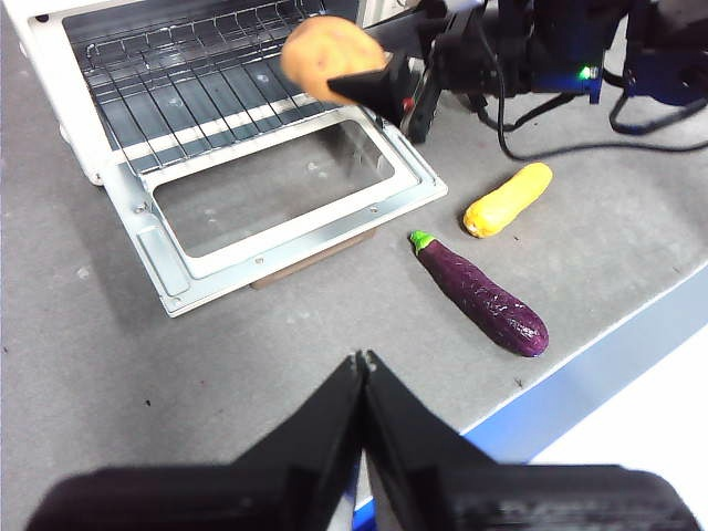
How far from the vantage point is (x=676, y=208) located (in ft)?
1.968

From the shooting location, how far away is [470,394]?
44.9 centimetres

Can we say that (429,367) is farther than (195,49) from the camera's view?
No

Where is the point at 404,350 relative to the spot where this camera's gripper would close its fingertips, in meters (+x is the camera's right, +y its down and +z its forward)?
(0.038, 0.047, 0.337)

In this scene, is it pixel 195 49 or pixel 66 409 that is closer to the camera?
pixel 66 409

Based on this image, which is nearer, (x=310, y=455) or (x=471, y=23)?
(x=310, y=455)

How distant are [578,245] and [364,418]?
502 mm

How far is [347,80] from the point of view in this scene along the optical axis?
38.3 cm

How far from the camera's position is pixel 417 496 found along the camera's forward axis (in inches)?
2.51

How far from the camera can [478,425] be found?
1.430 feet

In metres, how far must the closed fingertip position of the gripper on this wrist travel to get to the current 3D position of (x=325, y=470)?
0.047

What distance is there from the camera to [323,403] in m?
0.099

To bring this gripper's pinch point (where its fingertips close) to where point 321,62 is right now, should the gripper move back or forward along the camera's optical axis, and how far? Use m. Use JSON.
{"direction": "forward", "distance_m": 0.254}

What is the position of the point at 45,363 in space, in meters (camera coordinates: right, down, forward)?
(-0.255, 0.079, 0.408)

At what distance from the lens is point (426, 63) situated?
409 mm

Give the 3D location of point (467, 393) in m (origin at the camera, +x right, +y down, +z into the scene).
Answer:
(0.094, 0.114, 0.449)

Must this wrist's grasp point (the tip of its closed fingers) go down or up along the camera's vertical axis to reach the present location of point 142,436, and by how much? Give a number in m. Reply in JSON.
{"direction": "down", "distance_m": 0.103}

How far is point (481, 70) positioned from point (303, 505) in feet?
1.241

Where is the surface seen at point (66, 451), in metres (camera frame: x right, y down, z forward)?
(-0.222, 0.140, 0.379)

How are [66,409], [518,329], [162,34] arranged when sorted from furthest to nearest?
[162,34] → [518,329] → [66,409]

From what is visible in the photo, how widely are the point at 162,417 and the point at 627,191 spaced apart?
1.826ft

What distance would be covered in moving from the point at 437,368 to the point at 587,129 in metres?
0.394

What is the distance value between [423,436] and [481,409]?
1.255ft

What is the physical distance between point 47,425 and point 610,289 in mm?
529

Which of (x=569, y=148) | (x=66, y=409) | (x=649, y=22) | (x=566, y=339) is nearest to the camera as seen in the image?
(x=649, y=22)

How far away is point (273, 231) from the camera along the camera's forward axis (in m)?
0.451

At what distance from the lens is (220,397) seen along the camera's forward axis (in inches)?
16.34
